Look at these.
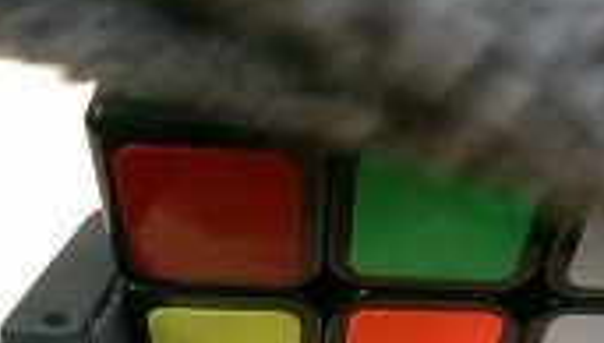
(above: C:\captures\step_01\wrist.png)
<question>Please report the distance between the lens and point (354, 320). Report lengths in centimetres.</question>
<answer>~8.1 cm</answer>
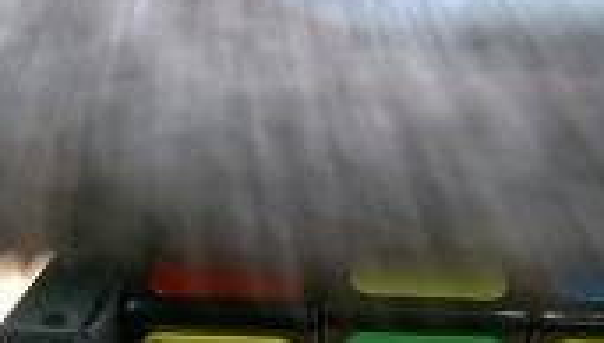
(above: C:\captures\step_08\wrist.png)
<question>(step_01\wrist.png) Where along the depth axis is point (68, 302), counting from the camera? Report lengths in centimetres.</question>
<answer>~7.6 cm</answer>
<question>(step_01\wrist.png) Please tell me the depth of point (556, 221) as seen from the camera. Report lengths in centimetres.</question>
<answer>~7.4 cm</answer>
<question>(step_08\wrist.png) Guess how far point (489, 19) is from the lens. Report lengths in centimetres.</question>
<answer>~7.9 cm</answer>
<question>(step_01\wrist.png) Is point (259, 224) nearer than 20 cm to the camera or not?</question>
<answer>Yes</answer>
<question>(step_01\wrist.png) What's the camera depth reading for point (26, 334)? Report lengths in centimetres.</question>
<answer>~7.1 cm</answer>
